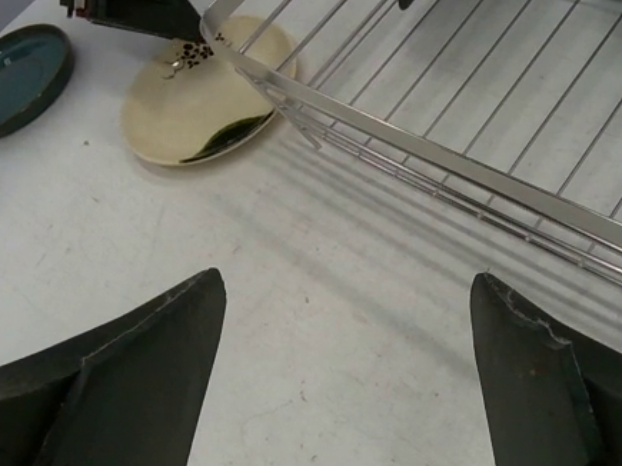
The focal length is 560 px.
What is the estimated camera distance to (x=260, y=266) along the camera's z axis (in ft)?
1.20

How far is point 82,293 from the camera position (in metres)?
0.41

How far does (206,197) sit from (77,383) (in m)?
0.34

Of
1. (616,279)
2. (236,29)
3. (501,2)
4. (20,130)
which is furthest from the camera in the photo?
(20,130)

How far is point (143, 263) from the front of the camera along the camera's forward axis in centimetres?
40.2

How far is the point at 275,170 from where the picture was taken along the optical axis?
0.40 m

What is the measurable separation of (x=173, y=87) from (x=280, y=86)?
0.732ft

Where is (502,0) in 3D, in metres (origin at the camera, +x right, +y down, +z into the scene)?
(0.142, -0.173, 0.400)

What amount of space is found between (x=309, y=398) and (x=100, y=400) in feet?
0.78

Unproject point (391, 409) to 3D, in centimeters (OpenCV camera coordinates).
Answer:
(4.2, 9.2, 29.0)

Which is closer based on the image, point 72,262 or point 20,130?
point 72,262

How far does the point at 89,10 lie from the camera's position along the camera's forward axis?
0.38m

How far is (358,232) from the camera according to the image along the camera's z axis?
35.0 centimetres

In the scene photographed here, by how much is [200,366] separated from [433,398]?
0.18 meters

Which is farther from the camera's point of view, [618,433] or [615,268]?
[615,268]

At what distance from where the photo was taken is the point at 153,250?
404mm

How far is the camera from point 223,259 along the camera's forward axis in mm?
379

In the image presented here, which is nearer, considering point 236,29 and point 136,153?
point 136,153

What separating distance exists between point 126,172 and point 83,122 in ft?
0.30

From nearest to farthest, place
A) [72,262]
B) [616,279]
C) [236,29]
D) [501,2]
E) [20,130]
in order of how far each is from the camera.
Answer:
[616,279] < [501,2] < [72,262] < [236,29] < [20,130]

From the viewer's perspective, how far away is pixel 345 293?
1.093 feet

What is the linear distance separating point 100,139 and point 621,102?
40.0 cm

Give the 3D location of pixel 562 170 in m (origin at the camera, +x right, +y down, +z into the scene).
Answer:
(0.149, -0.037, 0.318)
